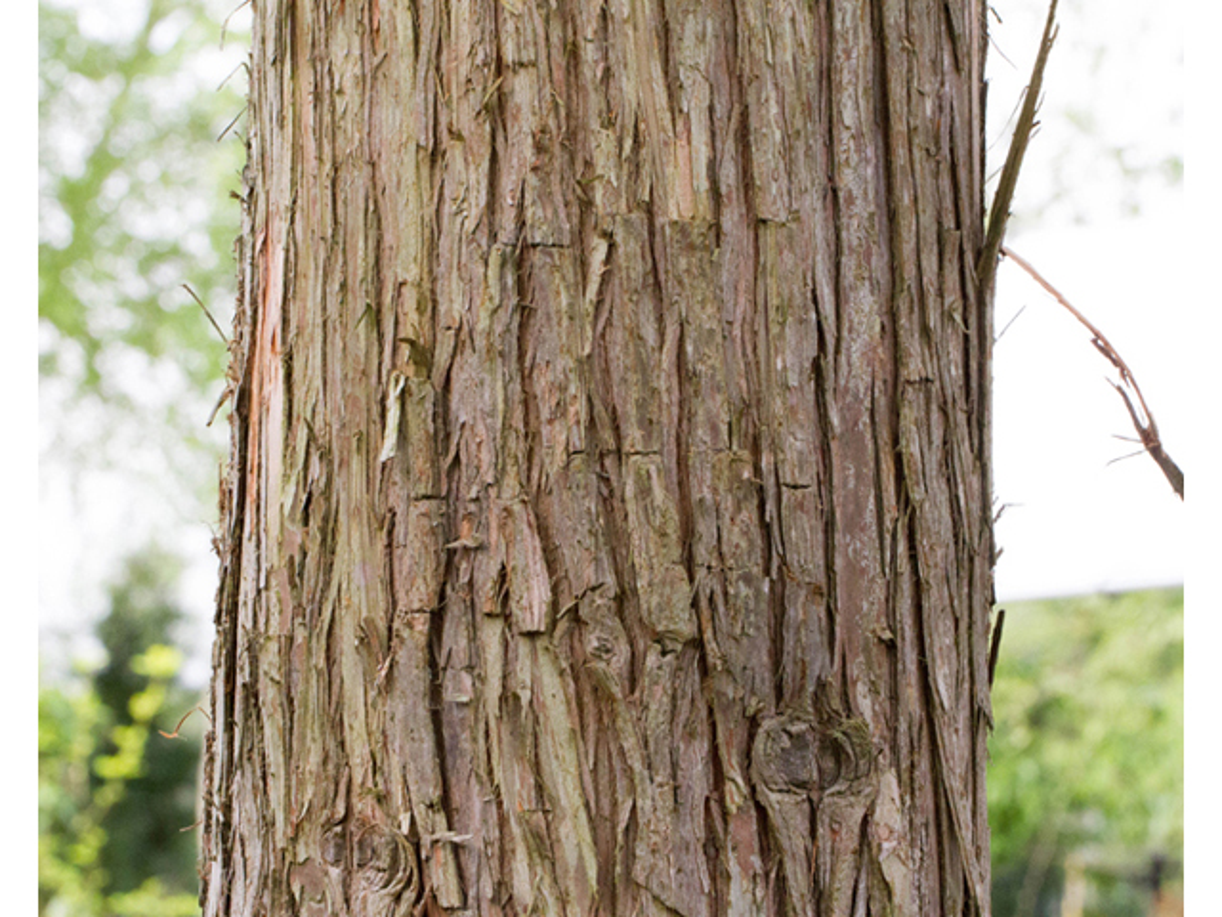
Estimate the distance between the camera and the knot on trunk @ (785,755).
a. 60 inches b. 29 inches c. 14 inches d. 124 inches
b.
